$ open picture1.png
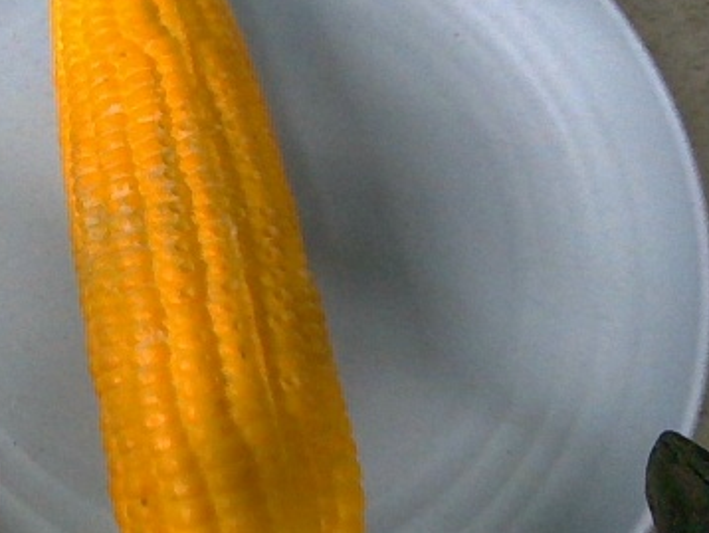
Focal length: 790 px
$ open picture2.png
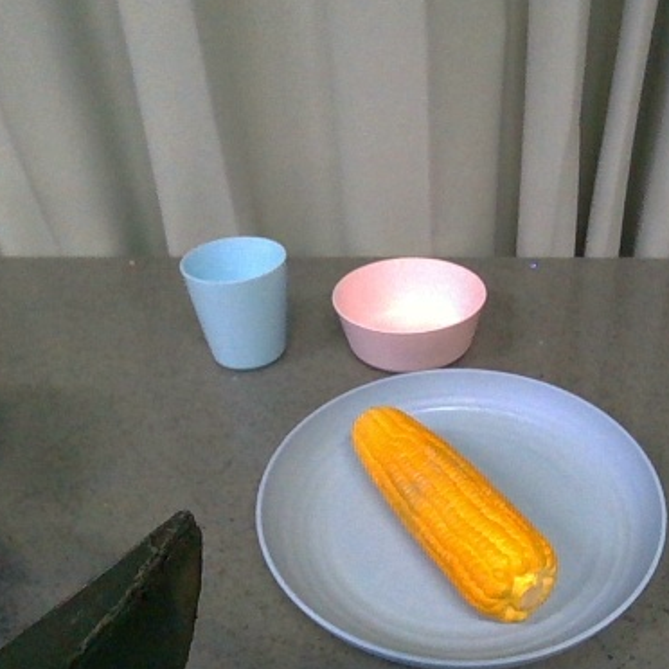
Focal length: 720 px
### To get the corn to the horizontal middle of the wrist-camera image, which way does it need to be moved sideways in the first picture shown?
right

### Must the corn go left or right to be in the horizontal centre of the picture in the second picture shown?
left

